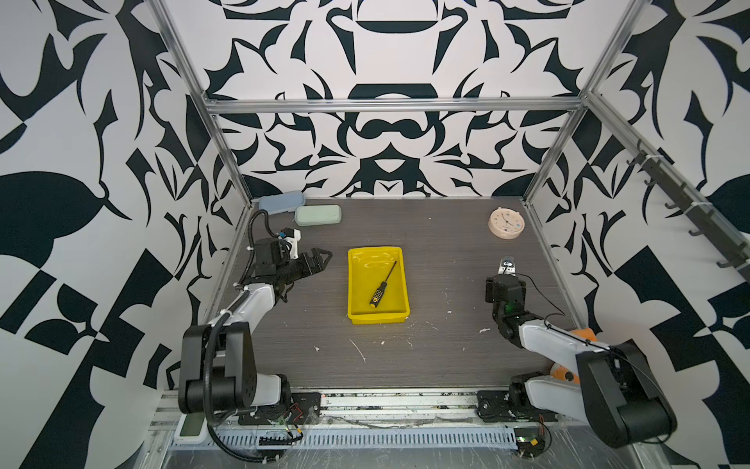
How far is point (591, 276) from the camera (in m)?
0.929
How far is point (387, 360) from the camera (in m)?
0.838
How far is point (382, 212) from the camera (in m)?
1.151
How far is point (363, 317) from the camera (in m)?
0.840
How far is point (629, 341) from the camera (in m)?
0.783
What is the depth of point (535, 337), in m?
0.602
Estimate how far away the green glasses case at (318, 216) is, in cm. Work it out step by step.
Real span: about 18.2 cm
Edge pixels: (294, 216), (341, 216)
Span in the image = 341 - 294 = 47 px
Focal length: about 300 px
Depth = focal length * real span / span in the image = 300 * 18.2 / 47 = 116.2 cm
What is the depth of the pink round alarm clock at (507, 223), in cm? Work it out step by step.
Real span: about 14.0 cm
Edge pixels: (489, 223), (525, 223)
Span in the image = 525 - 489 = 36 px
Depth = focal length * real span / span in the image = 300 * 14.0 / 36 = 116.7 cm
